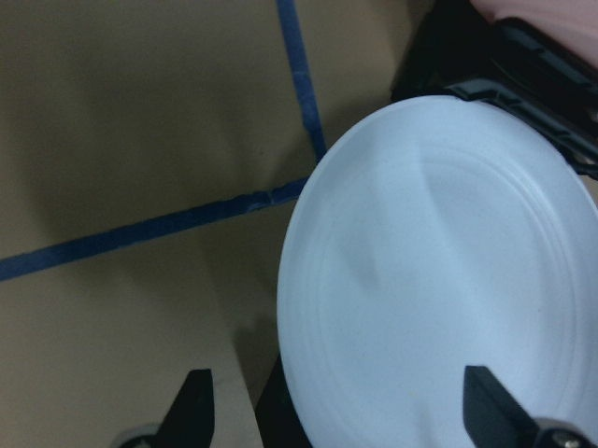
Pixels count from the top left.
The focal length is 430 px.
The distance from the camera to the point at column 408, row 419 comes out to 222mm.
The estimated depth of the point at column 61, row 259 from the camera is 205mm.
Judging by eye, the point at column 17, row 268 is 201mm from the camera.
